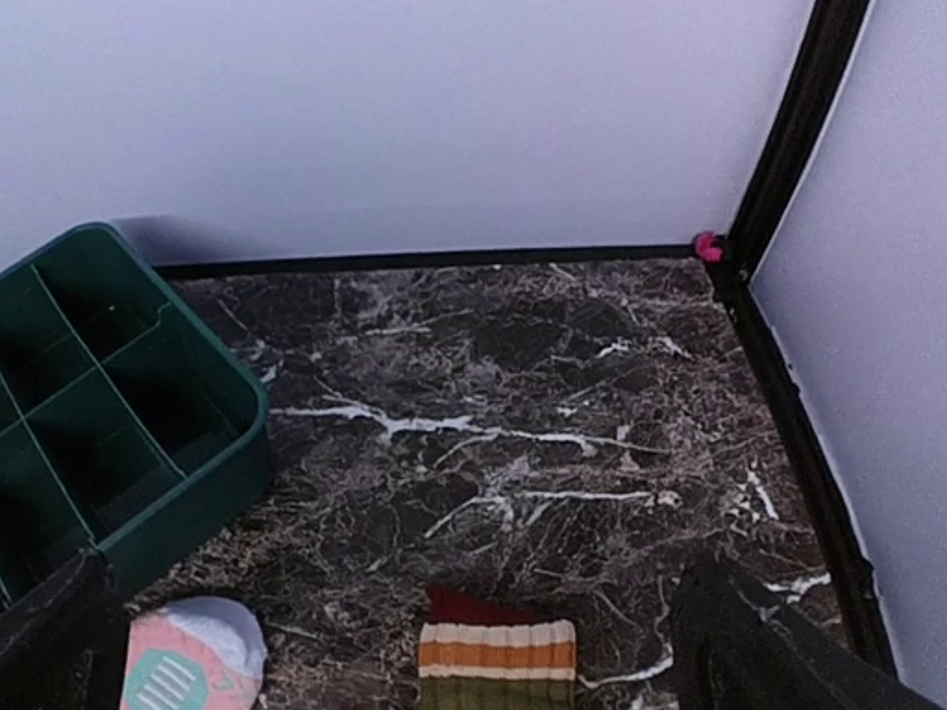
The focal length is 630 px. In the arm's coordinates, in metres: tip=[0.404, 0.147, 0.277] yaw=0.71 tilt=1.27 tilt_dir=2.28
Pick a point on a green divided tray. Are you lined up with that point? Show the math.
Green divided tray: at (67, 413)
Going straight down, the gripper lands: below the picture
Error right in the picture ~ -0.205 m
Error up in the picture ~ 0.184 m
Picture right, in the arm's axes = (cos(yaw), sin(yaw)) = (cos(0.71), sin(0.71)) = (0.758, 0.652)
Picture up, in the arm's axes = (-sin(yaw), cos(yaw)) = (-0.652, 0.758)
Move = error right * picture right + error up * picture up = -0.205 * (0.758, 0.652) + 0.184 * (-0.652, 0.758) = (-0.275, 0.006) m
Target = tip + move = (0.404, 0.147) + (-0.275, 0.006) = (0.129, 0.153) m
Distance to move = sqrt((-0.275)**2 + 0.006**2) = 0.275 m
Lined up (within 0.02 m)? 0.275 >= 0.02, so no
